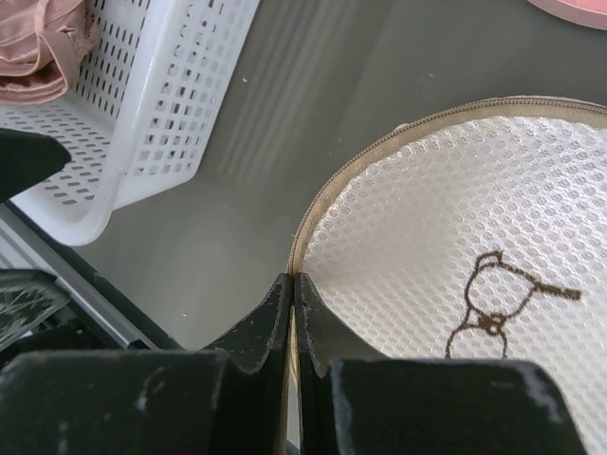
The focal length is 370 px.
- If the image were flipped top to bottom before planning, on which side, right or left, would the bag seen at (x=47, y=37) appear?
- Left.
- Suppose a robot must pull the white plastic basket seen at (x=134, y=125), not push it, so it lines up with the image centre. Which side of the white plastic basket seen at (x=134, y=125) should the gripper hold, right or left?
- Right.
